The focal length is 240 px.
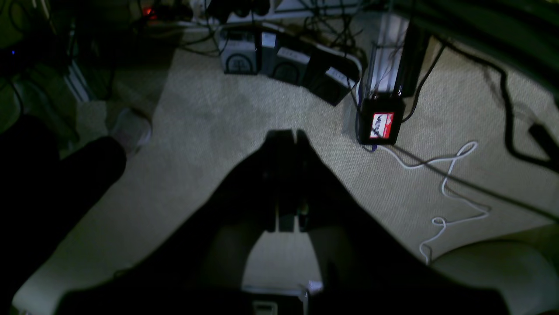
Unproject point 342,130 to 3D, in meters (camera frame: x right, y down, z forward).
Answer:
(0.176, -0.085, 0.717)

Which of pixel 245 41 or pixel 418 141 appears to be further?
pixel 418 141

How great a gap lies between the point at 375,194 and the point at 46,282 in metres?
1.702

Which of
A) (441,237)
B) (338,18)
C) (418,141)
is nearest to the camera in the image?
(338,18)

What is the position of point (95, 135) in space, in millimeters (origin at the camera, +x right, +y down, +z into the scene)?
(-621, -77, 778)

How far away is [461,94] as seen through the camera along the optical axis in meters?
0.644

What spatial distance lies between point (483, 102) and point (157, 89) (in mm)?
906

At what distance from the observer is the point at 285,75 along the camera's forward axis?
1.949ft

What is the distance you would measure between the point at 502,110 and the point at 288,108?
60.2cm

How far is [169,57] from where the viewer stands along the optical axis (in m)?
0.604

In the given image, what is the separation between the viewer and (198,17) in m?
0.489

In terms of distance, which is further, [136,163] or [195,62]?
[136,163]

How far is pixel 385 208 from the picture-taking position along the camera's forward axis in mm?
931

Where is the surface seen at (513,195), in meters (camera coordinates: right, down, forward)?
(0.834, 0.132, 0.849)

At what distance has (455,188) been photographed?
85.2cm

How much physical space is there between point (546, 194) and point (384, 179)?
58.9cm

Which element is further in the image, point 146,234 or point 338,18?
point 146,234

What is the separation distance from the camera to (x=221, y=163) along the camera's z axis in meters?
0.807

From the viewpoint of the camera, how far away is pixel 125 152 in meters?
0.726

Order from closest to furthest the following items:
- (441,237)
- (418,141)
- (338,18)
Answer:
(338,18), (418,141), (441,237)

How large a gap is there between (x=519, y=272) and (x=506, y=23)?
1137mm

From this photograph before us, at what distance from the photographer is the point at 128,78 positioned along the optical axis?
64.8 centimetres

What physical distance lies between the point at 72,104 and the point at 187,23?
1.639 ft
